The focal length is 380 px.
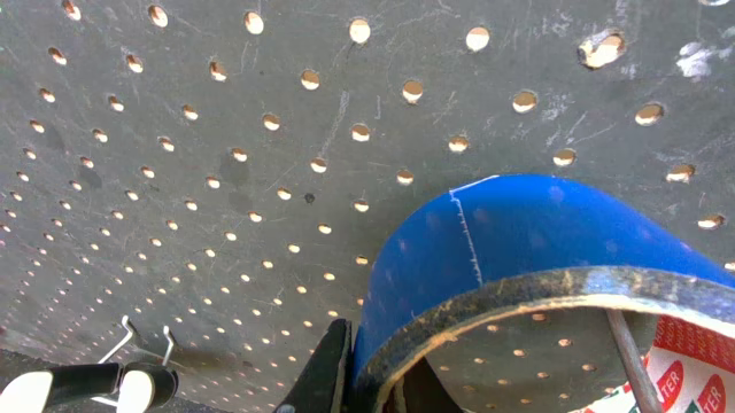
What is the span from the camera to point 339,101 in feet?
0.330

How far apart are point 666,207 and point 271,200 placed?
116 millimetres

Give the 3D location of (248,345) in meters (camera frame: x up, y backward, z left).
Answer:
(-0.074, -0.204, 0.064)

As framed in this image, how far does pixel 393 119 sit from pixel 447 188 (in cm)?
2.6

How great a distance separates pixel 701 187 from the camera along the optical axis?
0.093 m

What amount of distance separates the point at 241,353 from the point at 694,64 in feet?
0.736

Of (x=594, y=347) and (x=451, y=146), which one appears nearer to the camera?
(x=451, y=146)

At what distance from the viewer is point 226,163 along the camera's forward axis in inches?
4.87

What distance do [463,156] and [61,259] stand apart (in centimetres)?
20.5

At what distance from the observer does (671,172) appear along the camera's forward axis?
0.303 ft

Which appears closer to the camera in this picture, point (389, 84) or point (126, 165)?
point (389, 84)

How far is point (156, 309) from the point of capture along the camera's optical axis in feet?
0.662

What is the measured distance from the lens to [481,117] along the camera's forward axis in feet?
0.310

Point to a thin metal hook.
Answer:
(627, 351)

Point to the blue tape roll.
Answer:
(518, 252)

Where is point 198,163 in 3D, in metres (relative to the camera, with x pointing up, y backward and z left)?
(0.016, -0.126, 0.056)

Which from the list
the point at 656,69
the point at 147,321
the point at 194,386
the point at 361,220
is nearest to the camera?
the point at 656,69

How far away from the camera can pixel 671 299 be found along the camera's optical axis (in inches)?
1.94

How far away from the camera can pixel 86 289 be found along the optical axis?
0.205 meters
